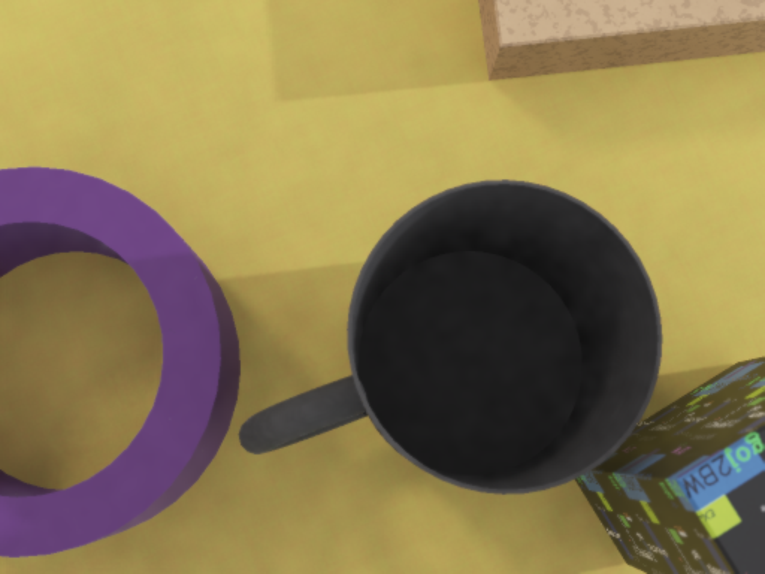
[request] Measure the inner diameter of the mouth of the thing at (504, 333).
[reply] about 2.9 inches
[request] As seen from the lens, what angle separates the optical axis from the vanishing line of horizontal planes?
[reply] about 82 deg
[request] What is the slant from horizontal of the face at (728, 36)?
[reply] about 90 deg
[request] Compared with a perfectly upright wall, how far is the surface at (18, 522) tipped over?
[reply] about 90 deg
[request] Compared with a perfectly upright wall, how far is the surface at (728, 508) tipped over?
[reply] about 90 deg
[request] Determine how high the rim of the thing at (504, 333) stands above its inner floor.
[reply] about 3.5 inches
